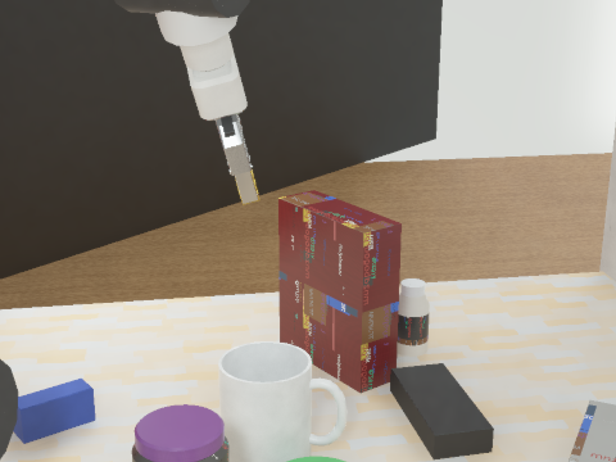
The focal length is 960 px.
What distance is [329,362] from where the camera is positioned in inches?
45.10

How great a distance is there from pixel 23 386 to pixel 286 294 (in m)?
0.326

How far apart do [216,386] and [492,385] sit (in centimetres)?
32.3

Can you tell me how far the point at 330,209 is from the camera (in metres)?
1.119

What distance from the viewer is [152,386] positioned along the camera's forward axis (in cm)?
112.3

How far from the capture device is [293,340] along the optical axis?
1.201 metres

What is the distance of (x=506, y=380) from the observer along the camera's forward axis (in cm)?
113.6

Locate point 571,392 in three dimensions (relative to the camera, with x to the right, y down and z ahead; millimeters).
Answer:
(306, 187, 1109)

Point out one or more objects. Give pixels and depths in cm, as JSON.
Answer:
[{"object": "mug", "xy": [271, 408], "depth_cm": 91.2}, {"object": "box", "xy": [339, 286], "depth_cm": 109.9}]

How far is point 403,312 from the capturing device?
1181mm

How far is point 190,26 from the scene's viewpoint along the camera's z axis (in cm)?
91.7

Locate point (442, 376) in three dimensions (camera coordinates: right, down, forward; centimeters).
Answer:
(15.1, 16.5, 108.3)

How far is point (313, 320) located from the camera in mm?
1155
